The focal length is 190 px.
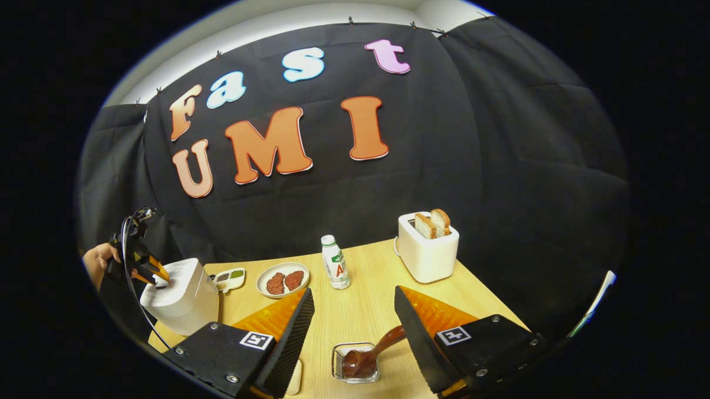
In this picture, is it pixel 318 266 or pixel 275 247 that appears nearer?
pixel 318 266

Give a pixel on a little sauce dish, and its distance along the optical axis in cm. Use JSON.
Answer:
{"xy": [229, 277], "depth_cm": 61.6}

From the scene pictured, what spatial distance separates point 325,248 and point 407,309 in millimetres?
413

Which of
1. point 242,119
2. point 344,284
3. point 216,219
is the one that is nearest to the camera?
point 344,284

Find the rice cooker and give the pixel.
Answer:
[184,300]

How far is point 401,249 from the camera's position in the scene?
61.7cm

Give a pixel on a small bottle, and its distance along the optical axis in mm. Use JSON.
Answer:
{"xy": [335, 263], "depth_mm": 495}

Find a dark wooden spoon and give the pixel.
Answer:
(364, 357)

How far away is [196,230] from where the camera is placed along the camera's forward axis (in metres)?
0.789

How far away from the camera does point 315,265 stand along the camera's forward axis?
68.9 cm

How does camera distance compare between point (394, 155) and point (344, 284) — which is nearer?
point (344, 284)

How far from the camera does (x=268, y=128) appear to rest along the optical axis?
0.693 m

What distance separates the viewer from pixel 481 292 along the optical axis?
14.35 inches

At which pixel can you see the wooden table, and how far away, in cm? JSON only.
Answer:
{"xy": [359, 308], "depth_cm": 42.6}

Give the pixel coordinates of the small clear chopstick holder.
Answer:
(337, 372)

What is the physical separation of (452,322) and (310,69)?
969 mm

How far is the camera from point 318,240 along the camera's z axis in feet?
2.839

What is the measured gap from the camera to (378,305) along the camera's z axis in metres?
0.428

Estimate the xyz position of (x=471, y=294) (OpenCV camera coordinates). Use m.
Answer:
(0.315, 0.282, 0.374)

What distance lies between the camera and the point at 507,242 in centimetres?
63.5

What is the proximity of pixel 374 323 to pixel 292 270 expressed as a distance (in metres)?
0.410

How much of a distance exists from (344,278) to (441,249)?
294 millimetres

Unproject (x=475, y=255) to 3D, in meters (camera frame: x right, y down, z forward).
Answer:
(0.664, 0.337, 0.836)
